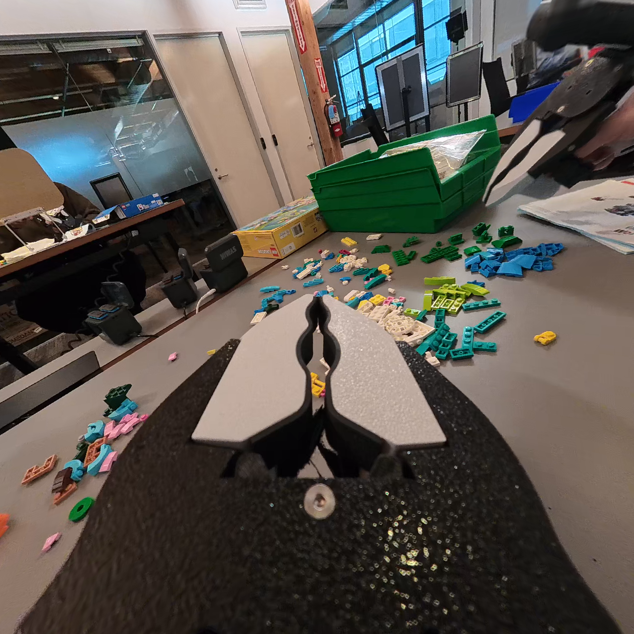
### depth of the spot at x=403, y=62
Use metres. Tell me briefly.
Roughly 1.42 metres from the viewpoint.

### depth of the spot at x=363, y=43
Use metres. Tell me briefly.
Roughly 4.79 metres from the viewpoint.

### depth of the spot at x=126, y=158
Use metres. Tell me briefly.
Roughly 3.07 metres from the viewpoint.

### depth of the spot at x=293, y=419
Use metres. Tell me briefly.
Roughly 0.07 metres from the viewpoint.

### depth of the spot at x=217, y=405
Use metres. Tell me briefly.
Roughly 0.07 metres from the viewpoint.

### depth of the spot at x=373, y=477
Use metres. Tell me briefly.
Roughly 0.06 metres from the viewpoint.

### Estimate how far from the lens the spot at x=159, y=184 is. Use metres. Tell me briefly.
Roughly 3.34 metres.

